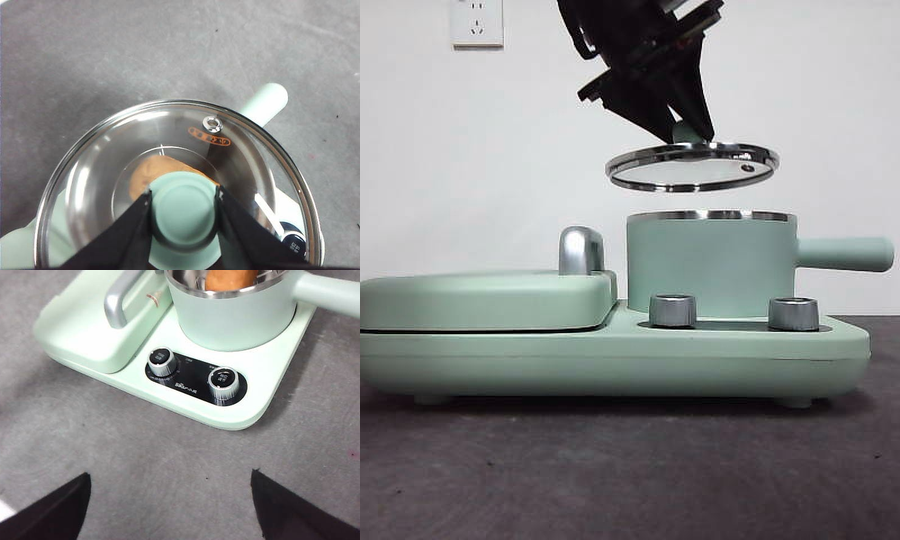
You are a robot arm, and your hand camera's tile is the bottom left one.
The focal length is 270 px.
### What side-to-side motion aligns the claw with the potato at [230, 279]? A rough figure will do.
Right: 63 millimetres

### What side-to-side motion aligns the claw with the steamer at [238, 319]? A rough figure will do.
Right: 73 millimetres

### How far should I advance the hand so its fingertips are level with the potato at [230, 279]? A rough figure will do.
220 millimetres

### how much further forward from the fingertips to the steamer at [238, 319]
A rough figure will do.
209 millimetres

